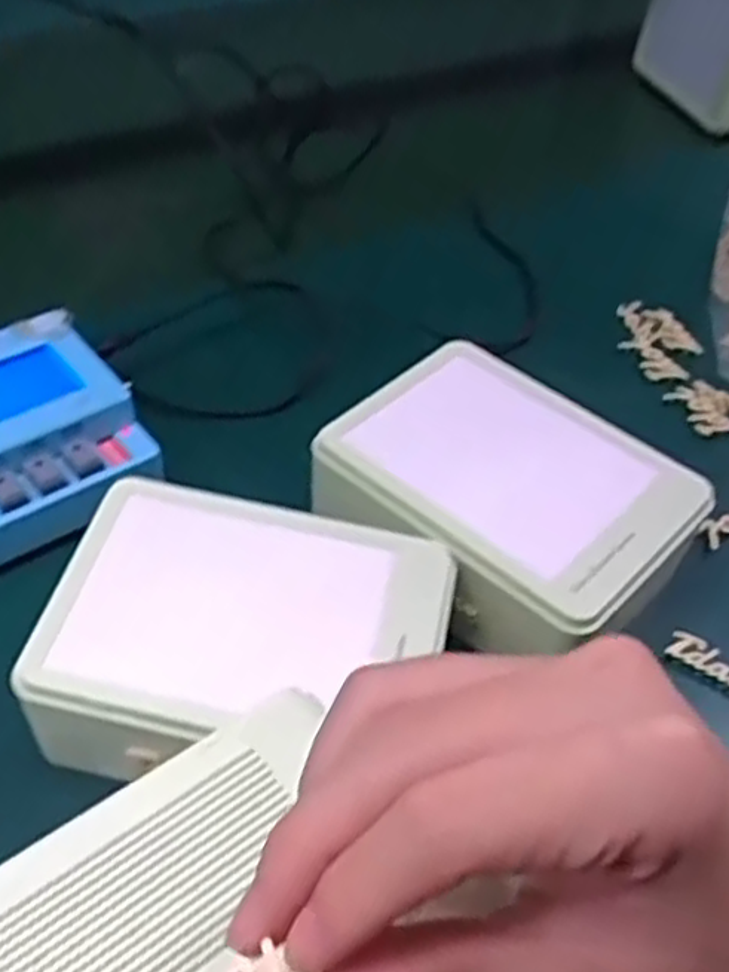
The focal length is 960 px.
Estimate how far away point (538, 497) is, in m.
0.38
